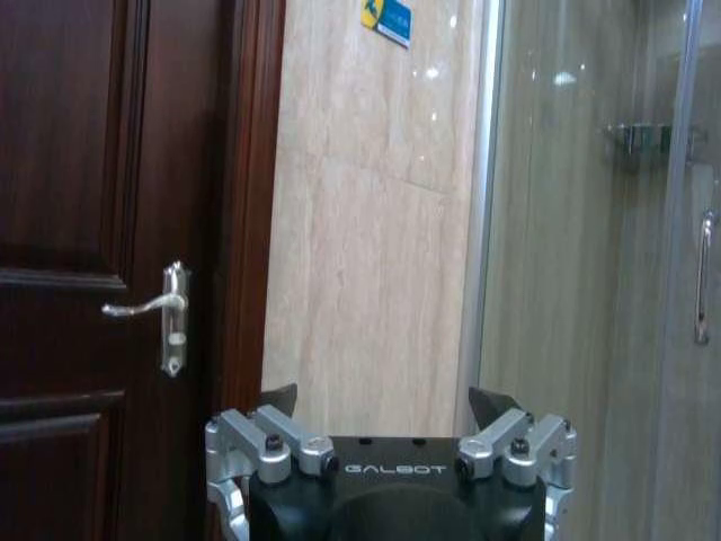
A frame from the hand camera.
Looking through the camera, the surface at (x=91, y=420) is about 594 millimeters away.
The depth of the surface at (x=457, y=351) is 885 millimeters.
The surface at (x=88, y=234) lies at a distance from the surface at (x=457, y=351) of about 752 millimeters.
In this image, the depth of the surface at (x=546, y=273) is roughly 752 millimeters.
